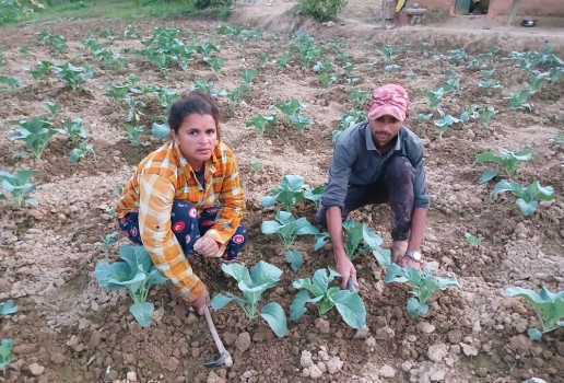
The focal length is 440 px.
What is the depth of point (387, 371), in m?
2.13
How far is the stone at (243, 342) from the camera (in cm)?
223.6
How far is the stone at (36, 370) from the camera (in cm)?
209.2
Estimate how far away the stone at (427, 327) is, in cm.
229.5
